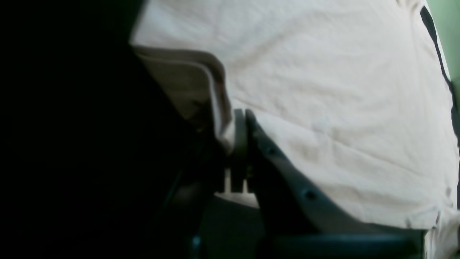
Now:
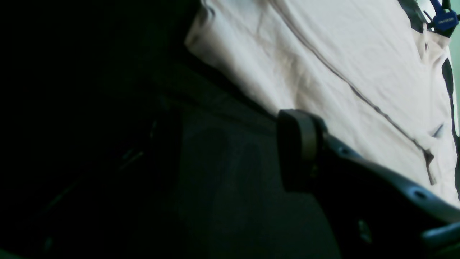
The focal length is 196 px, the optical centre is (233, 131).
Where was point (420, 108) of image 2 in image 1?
[405, 43]
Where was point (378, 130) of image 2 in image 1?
[365, 56]
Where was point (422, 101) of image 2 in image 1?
[406, 37]
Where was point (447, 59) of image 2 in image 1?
[426, 4]
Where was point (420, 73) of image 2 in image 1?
[400, 12]
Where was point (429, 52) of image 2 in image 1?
out of view
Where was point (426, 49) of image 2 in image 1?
out of view
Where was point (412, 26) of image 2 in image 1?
out of view
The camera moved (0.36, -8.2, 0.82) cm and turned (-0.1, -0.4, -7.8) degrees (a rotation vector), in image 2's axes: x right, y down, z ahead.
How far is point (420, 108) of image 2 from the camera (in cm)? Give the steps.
Same point in image 1: (405, 43)
Lens distortion: small
Without the rotation = (405, 43) rotated by (0.1, 0.4, 7.8) degrees = (418, 66)
Shift in y = 66 - 108 = -42 px
Pixels from centre = 66 - 131 = -65 px
Depth = (focal length × move down - pixels from centre × move ahead) / shift = (196 × (-8.2) - (-65) × 0.82) / (-42) = (-1607.2 - (-53.3)) / (-42) = -1553.9 / (-42) = 37.0 cm
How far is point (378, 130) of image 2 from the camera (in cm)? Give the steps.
Same point in image 1: (365, 56)
Lens distortion: small
Without the rotation = (365, 56) rotated by (0.1, 0.4, 7.8) degrees = (376, 74)
Shift in y = 74 - 130 = -56 px
Pixels from centre = 74 - 131 = -57 px
Depth = (focal length × move down - pixels from centre × move ahead) / shift = (196 × (-8.2) - (-57) × 0.82) / (-56) = (-1607.2 - (-46.74)) / (-56) = -1560.46 / (-56) = 27.9 cm
